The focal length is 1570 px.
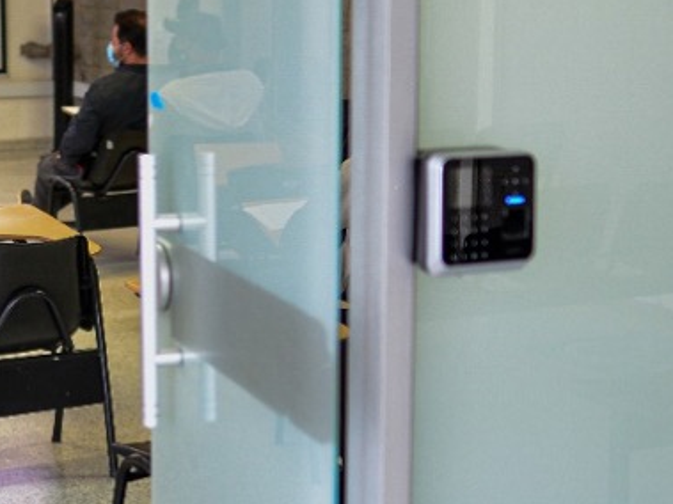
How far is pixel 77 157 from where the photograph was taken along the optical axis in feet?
20.7

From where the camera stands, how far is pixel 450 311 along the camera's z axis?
1899mm

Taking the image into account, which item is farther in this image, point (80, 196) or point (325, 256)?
point (80, 196)

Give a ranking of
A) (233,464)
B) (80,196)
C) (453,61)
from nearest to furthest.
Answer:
(453,61)
(233,464)
(80,196)

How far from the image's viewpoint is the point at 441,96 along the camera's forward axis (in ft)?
5.99

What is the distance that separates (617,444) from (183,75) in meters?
0.75

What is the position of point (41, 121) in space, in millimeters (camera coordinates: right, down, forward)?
(-2082, -920, 10964)

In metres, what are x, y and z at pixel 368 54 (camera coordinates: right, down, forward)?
(0.04, -0.22, 1.77)

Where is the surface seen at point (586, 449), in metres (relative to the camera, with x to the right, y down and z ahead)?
(0.31, 0.25, 2.06)

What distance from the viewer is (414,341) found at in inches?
73.5

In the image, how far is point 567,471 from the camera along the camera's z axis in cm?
205

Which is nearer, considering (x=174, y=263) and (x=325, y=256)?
(x=325, y=256)

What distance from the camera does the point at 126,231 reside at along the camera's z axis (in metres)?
7.54

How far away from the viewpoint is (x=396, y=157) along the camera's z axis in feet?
5.85

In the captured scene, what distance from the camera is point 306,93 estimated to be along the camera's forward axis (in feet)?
6.02

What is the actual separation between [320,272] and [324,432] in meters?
0.20

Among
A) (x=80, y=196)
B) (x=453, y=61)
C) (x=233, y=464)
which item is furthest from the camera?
(x=80, y=196)

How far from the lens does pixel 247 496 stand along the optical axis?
83.4 inches

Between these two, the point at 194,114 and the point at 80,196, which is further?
the point at 80,196

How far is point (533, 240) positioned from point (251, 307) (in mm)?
378

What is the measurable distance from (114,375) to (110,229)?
1.70 meters

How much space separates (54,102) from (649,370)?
8659 millimetres

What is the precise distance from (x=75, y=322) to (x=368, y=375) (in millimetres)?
2422
